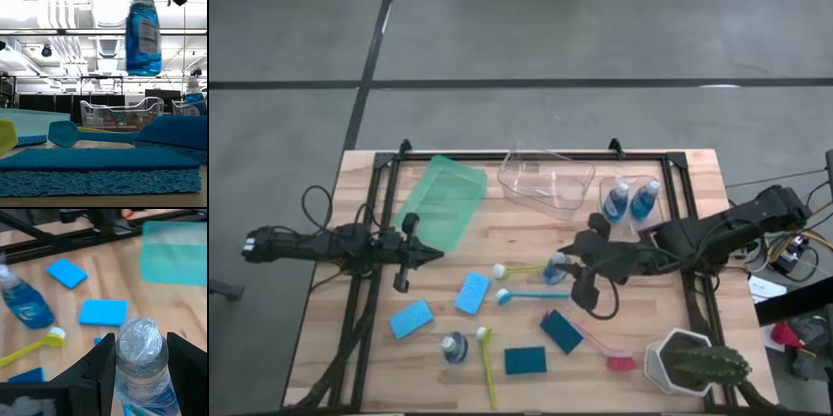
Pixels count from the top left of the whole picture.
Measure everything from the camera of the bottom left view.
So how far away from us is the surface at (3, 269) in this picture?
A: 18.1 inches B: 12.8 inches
B
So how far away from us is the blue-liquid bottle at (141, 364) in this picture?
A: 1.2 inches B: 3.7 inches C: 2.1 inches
B
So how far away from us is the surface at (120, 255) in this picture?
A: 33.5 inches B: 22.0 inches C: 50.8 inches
B
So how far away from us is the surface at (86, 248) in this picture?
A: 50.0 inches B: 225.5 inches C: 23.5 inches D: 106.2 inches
C
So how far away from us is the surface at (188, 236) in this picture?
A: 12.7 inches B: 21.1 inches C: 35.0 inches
B
